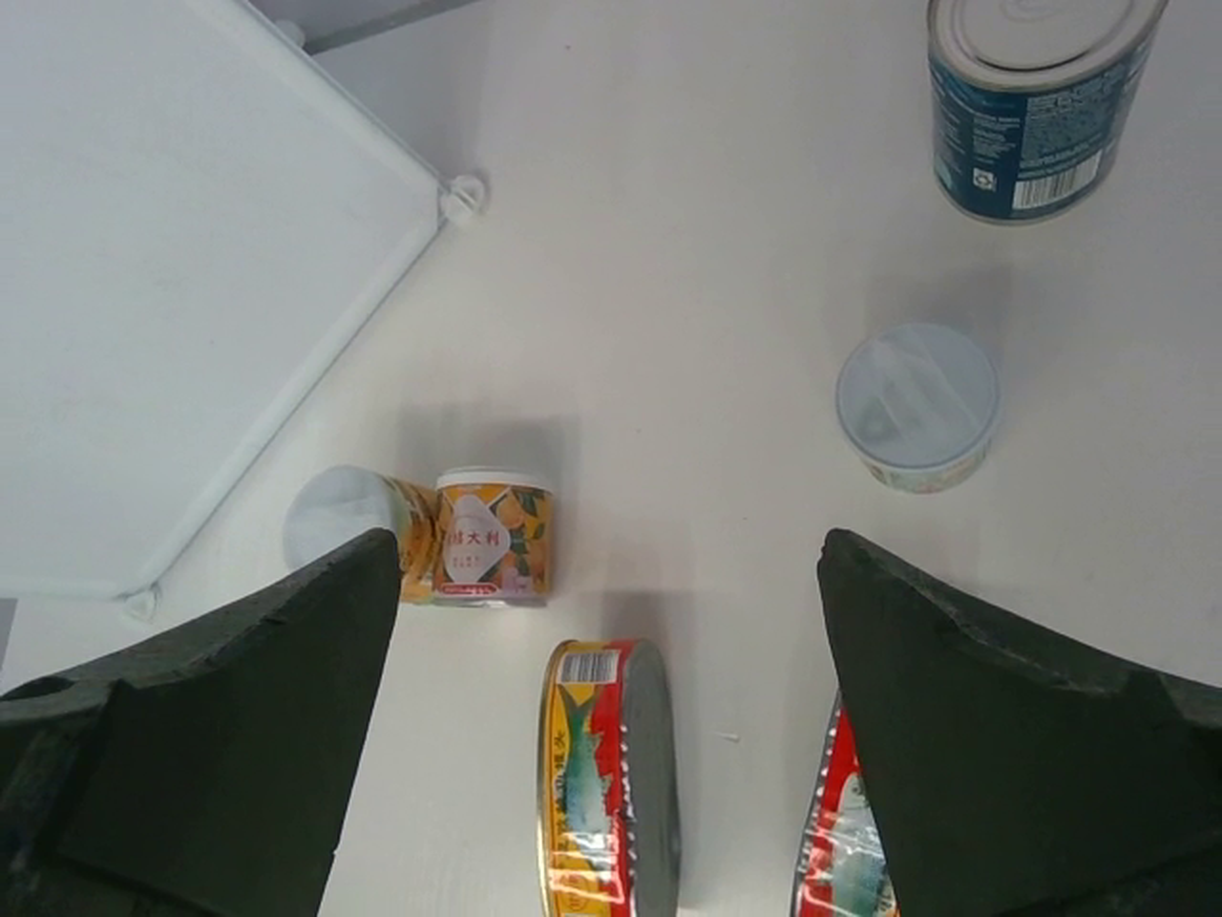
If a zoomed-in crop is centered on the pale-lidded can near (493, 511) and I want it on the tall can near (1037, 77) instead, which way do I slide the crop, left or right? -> Right.
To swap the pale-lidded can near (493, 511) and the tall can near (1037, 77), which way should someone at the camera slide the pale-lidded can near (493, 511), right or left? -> Right.
